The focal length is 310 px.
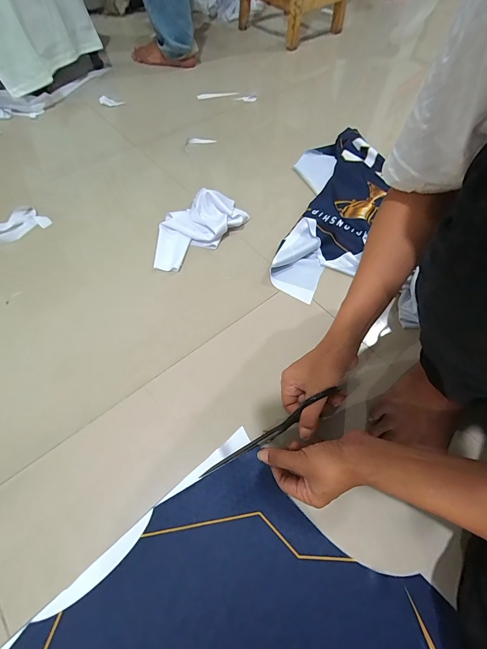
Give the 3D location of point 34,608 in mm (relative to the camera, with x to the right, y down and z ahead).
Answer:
(-237, 324, 344)

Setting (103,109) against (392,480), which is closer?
(392,480)

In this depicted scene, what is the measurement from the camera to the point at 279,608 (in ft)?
1.157

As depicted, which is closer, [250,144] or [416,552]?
[416,552]

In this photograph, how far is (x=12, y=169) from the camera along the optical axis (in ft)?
2.484

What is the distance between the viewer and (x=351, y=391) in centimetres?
49.6

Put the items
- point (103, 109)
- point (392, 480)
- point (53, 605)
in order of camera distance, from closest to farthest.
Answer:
point (392, 480) → point (53, 605) → point (103, 109)

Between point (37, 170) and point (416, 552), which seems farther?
point (37, 170)

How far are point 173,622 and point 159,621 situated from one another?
0.055 feet

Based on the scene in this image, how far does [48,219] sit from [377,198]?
2.432ft

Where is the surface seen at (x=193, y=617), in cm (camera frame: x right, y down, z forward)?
(-5.8, 33.9, 34.8)

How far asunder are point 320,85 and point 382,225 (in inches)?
54.27

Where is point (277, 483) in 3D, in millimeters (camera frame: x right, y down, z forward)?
(46, 213, 403)

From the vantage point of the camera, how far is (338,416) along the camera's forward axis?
1.531 feet

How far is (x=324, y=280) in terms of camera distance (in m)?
0.610

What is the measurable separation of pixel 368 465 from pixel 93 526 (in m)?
0.345

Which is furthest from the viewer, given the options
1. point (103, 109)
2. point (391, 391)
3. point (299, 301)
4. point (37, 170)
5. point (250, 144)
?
point (250, 144)

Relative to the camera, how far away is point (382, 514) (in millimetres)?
400

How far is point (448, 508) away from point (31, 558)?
464 millimetres

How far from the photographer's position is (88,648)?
32.9cm

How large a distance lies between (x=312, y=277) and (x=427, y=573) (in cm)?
47.7

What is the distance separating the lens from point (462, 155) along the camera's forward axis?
0.934ft

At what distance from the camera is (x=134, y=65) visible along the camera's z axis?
40.91 inches
